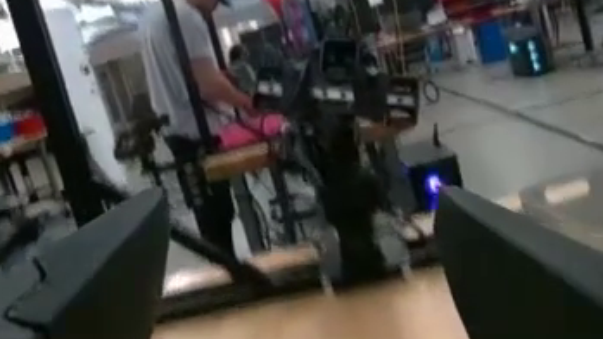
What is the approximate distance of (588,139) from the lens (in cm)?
380.0

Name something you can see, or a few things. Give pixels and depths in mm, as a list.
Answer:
- person (165, 54): 2270 mm

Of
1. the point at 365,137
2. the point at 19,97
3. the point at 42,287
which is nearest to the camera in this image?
the point at 42,287

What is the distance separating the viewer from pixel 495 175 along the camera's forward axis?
141.79 inches

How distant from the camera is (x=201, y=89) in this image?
2.23 metres

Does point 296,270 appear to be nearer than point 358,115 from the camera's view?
No

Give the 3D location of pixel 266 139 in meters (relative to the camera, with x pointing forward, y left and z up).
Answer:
(2.230, 0.140, 0.123)

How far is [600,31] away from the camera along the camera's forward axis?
227.70 inches

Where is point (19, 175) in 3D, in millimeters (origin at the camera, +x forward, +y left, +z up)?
(5299, 2750, -62)

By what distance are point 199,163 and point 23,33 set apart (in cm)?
146.7

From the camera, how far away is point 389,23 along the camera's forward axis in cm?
556.1

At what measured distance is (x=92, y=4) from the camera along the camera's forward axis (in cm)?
474.1

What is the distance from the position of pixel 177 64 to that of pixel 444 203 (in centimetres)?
226.0

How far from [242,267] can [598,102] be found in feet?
14.89

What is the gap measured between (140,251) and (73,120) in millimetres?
751

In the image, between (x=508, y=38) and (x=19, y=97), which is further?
(x=508, y=38)

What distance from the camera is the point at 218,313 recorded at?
2.658ft

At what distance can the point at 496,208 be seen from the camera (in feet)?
0.32
